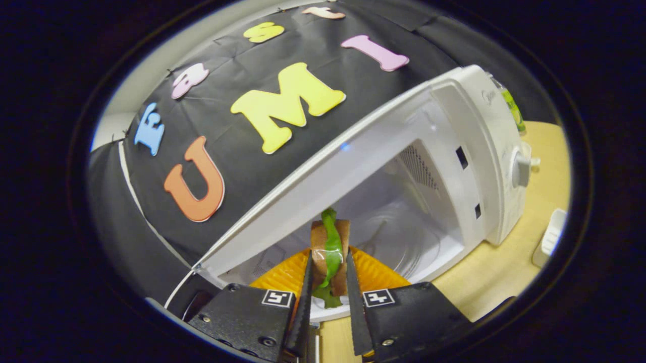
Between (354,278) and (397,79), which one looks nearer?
(354,278)

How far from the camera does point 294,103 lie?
18.06 inches

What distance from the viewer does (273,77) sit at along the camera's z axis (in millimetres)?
457

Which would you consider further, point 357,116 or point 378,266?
point 357,116

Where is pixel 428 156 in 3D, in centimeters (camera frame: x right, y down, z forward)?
(8.3, -2.6, 10.9)

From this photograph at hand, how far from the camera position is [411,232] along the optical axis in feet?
0.760

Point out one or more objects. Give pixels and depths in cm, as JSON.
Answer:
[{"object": "white microwave oven", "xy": [454, 166], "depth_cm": 10.6}, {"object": "sandwich", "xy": [330, 254], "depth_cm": 11.3}]

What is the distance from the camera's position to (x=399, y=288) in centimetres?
6.2

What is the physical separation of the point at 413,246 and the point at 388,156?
0.618 feet

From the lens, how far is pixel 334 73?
0.466 meters

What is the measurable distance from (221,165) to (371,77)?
0.664 meters

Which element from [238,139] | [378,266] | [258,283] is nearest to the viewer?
[258,283]

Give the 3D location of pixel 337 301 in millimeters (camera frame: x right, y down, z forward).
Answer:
(10, 109, 100)

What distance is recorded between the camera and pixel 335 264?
10.8cm

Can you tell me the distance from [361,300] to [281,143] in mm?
490

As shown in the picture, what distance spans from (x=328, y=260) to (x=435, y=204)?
144mm

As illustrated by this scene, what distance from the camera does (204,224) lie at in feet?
1.449

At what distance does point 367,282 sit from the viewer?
8.0 centimetres
